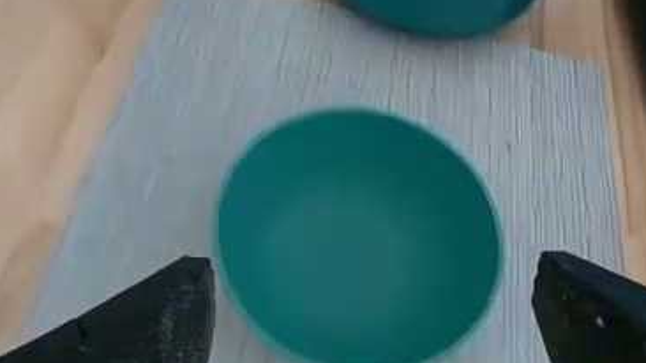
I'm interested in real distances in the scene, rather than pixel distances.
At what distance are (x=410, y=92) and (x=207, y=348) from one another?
0.357m

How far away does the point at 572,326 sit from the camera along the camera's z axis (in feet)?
0.308

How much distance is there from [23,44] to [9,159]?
9.6 cm

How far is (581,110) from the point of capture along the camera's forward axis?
0.449 m

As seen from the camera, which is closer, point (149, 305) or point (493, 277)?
point (149, 305)

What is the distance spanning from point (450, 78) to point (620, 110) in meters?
0.141

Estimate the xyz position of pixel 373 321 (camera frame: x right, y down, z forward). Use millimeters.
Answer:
(29, 80, 329)

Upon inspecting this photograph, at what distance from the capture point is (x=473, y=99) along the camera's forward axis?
0.439 metres

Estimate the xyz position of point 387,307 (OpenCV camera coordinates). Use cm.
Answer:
(3.7, 7.3, 33.3)

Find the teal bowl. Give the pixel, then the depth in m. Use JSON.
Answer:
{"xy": [359, 237], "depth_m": 0.354}

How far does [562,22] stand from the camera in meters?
0.495

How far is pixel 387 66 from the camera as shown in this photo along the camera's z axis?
1.454 ft

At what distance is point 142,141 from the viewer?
382 millimetres

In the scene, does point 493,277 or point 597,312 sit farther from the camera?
point 493,277

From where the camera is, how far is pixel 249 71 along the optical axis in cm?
42.3

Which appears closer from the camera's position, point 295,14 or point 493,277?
point 493,277

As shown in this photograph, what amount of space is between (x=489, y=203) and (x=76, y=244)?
0.792 ft

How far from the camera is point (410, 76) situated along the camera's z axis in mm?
441
